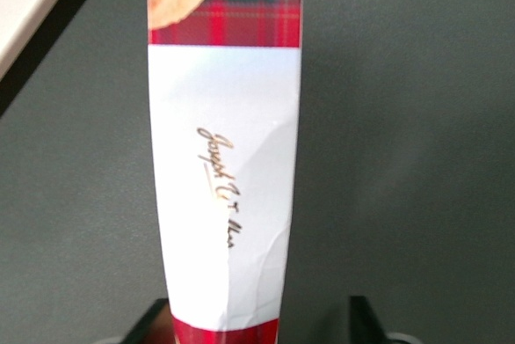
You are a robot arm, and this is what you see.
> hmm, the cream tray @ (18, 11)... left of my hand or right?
Left.
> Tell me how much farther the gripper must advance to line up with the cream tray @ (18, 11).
About 0.5 inches.
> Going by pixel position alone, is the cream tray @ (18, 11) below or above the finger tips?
Above.
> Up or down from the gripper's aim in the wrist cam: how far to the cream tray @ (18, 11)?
Up by 5.3 inches.
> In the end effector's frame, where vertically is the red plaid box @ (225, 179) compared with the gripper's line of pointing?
Up by 2.7 inches.
